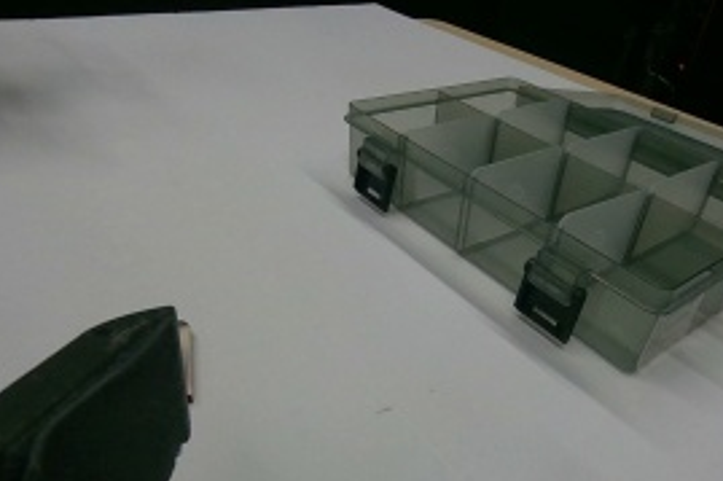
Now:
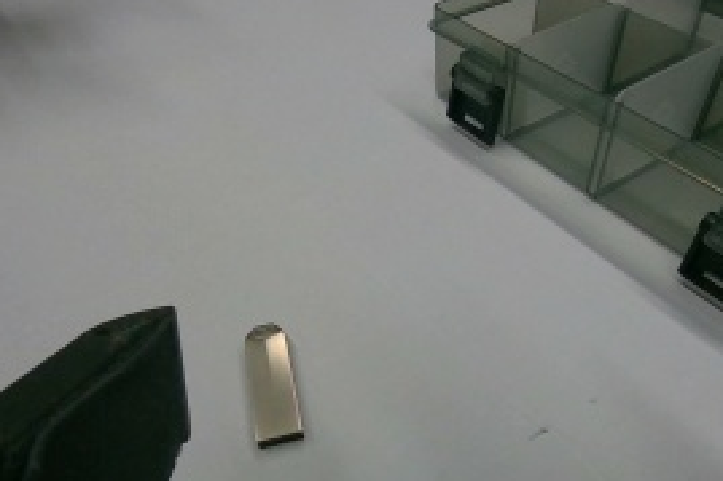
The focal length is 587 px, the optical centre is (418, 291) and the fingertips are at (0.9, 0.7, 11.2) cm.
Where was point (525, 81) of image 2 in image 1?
[413, 163]
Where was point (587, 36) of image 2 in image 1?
[466, 135]
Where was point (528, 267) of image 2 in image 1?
[399, 298]
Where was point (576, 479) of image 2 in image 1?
[407, 442]
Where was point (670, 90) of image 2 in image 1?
[518, 174]
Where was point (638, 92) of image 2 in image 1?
[489, 171]
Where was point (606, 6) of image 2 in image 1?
[482, 116]
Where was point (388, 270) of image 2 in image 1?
[284, 292]
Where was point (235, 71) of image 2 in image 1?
[180, 141]
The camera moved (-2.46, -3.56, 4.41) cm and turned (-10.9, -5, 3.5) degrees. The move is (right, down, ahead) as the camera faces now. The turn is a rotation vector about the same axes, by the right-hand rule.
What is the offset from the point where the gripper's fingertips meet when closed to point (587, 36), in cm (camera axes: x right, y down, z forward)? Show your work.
In image 1: (466, 135)
Lens distortion: small
Without the rotation = (466, 135) rotated by (10.9, 5, -3.5) degrees = (510, 0)
Parallax in x = 510 - 587 = -77 px
Pixels from centre = 510 - 418 = 92 px
Depth = (focal length × move right - pixels from centre × move ahead) / parallax = (587 × (-2.46) - 92 × 4.41) / (-77) = (-1444.02 - 405.72) / (-77) = -1849.74 / (-77) = 24.0 cm
Right of the camera = (x - centre x) × depth / focal length = (587 - 418) × 24.0 / 587 = 6.9 cm
Down from the camera = (y - centre y) × depth / focal length = (36 - 291) × 24.0 / 587 = -10.4 cm
From the fingertips = (right, down, depth) - fingertips = (6.9, -10.4, 24.0) - (0.9, 0.7, 11.2) = (6.0, -11.1, 12.8) cm
Would the fingertips close on that exact spot? no
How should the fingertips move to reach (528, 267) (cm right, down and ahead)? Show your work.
In image 1: (399, 298)
Lens distortion: small
Without the rotation = (399, 298) rotated by (10.9, 5, -3.5) degrees = (448, 185)
Parallax in y = 185 - 267 = -82 px
Pixels from centre = 185 - 291 = -106 px
Depth = (focal length × move down - pixels from centre × move ahead) / parallax = (587 × (-3.56) - (-106) × 4.41) / (-82) = (-2089.72 - (-467.46)) / (-82) = -1622.26 / (-82) = 19.8 cm
Right of the camera = (x - centre x) × depth / focal length = (528 - 418) × 19.8 / 587 = 3.7 cm
Down from the camera = (y - centre y) × depth / focal length = (267 - 291) × 19.8 / 587 = -0.8 cm
From the fingertips = (right, down, depth) - fingertips = (3.7, -0.8, 19.8) - (0.9, 0.7, 11.2) = (2.8, -1.5, 8.6) cm
Would the fingertips close on that exact spot? no
